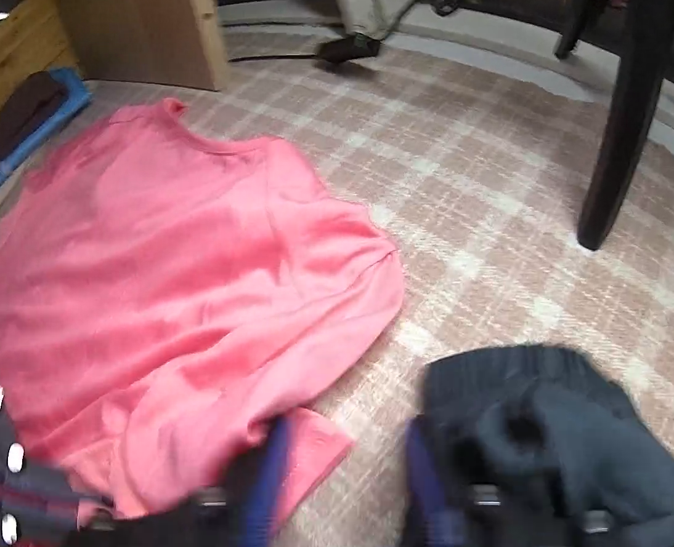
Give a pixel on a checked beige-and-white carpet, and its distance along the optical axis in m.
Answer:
[500,211], 0.150 m

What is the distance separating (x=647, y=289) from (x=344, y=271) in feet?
0.414

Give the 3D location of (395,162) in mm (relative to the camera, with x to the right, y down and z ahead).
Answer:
(28, -55, 180)

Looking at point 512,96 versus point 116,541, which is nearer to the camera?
point 116,541

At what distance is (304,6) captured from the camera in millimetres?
330

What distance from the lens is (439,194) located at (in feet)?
0.532

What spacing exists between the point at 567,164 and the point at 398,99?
0.103 m

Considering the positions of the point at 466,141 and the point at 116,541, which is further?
the point at 466,141

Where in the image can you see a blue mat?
(32, 143)

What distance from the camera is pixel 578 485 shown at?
0.073 m

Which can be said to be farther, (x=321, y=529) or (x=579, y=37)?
(x=579, y=37)

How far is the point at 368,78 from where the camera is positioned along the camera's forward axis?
23.0 cm

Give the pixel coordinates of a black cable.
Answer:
[346, 48]

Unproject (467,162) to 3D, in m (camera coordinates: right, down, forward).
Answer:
(0.061, -0.054, 0.169)

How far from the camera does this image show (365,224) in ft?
0.528

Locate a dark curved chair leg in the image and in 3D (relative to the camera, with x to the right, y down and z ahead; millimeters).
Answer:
[623, 100], at (99, -66, 95)

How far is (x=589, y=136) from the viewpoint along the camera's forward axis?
0.528ft

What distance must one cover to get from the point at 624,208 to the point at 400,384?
13.0 cm

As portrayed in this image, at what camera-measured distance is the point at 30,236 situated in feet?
0.871

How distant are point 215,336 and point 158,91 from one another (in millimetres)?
318

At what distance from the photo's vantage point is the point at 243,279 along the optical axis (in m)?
0.167
